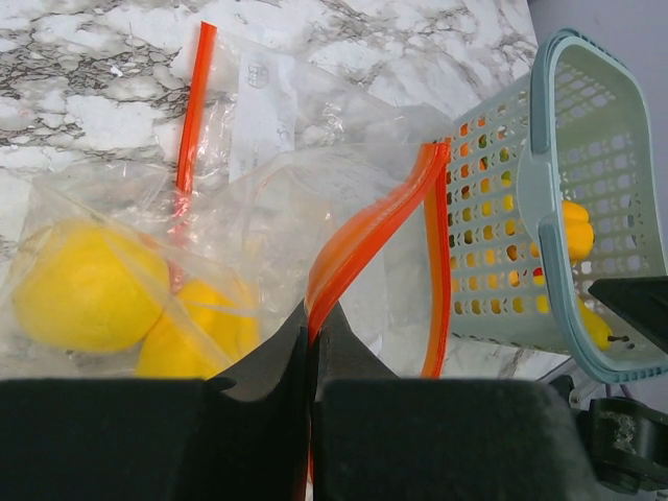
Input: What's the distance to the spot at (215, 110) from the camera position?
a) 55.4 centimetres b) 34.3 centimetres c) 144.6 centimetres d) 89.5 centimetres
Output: b
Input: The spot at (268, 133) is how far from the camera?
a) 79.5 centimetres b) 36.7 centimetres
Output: b
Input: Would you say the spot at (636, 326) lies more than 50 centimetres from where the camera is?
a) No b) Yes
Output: a
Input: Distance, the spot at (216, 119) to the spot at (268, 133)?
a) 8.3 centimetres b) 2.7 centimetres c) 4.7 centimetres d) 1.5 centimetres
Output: c
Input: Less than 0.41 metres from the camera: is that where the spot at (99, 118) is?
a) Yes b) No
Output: a
